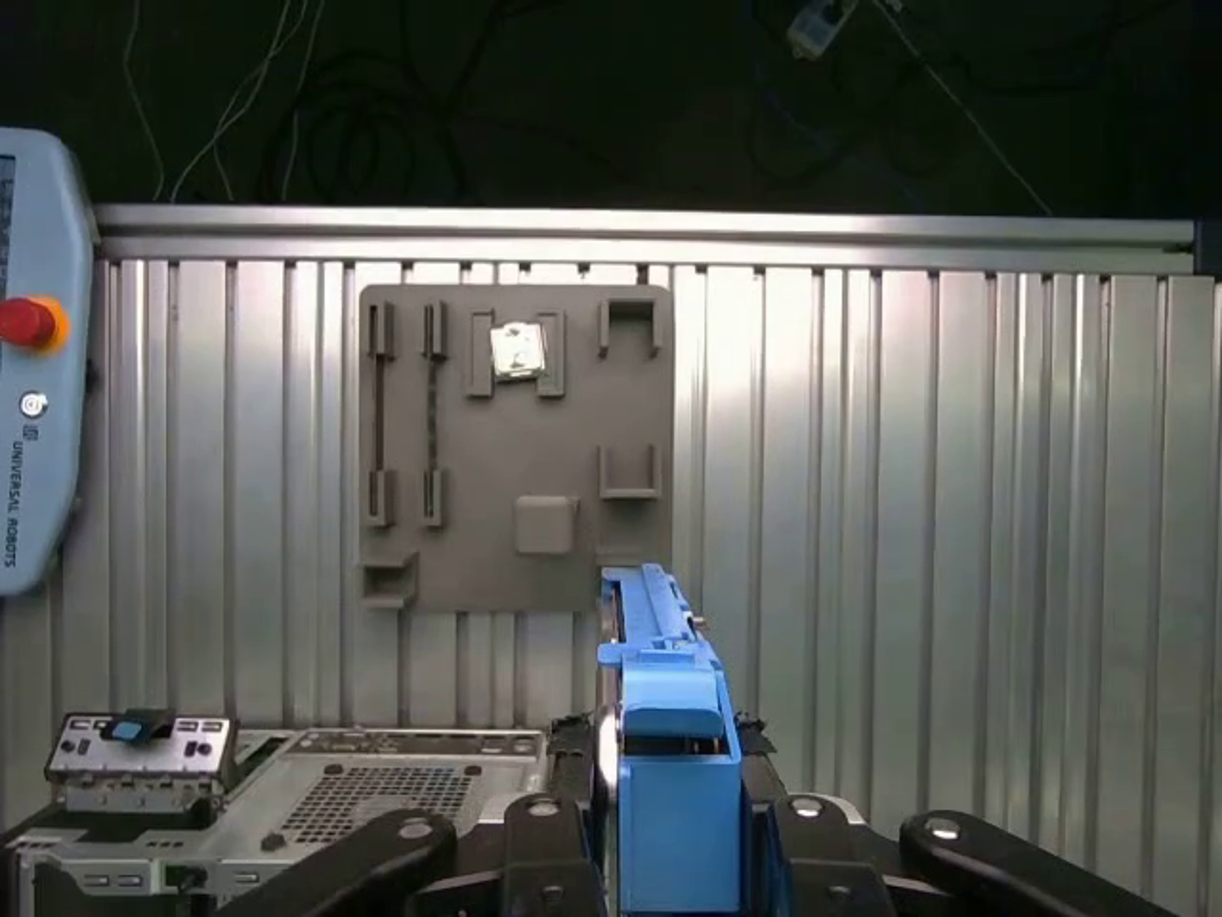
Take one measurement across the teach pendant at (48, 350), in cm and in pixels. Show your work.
Actual size ≈ 27.5 cm
Opposite edges: (48, 134), (48, 570)
Size in pixels = 570 - 134 = 436 px
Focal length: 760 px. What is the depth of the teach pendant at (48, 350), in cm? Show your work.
Depth = focal length * actual size / size in pixels = 760 * 27.5 / 436 = 47.9 cm
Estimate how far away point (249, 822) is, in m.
0.377
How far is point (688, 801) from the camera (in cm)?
12.7
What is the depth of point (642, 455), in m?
0.506
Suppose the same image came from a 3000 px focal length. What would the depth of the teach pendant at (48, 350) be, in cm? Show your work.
Depth = focal length * actual size / size in pixels = 3000 * 27.5 / 436 = 189.2 cm
